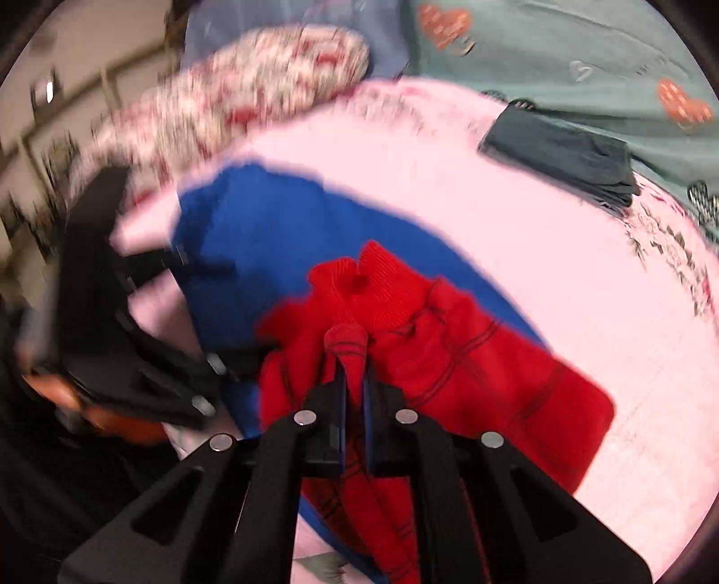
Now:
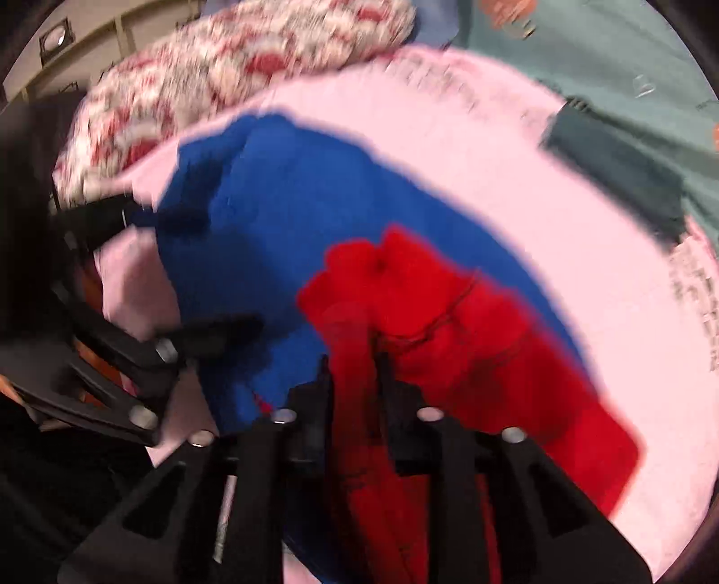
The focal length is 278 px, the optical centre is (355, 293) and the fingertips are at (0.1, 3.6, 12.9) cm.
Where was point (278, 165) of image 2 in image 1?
[259, 208]
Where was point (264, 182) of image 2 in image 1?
[250, 223]
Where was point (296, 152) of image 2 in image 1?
[272, 195]
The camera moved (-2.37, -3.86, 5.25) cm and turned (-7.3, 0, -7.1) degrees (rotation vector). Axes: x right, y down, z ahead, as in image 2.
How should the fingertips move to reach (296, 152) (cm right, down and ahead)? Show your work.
In image 1: (272, 195)
Lens distortion: too large to triangulate
Estimated depth ≈ 19.1 cm
Right of the camera ≈ -4.6 cm
Down from the camera ≈ -10.9 cm
Offset = (right, down, depth) − fingertips = (-4.6, -10.9, 19.1) − (0.1, 3.6, 12.9) = (-4.7, -14.5, 6.2) cm
Between the fingers? no
